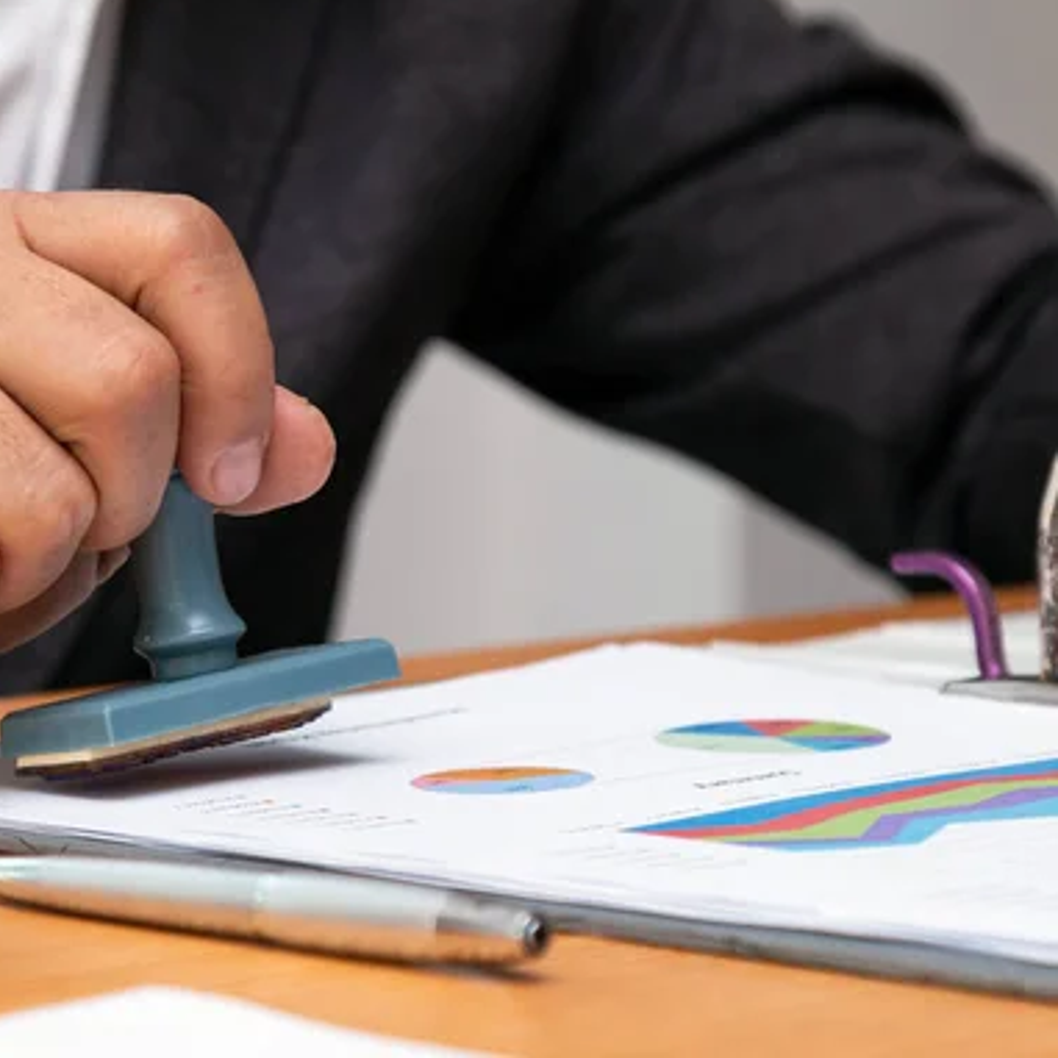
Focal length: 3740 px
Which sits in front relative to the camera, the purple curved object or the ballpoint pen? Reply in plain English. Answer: The ballpoint pen is in front.
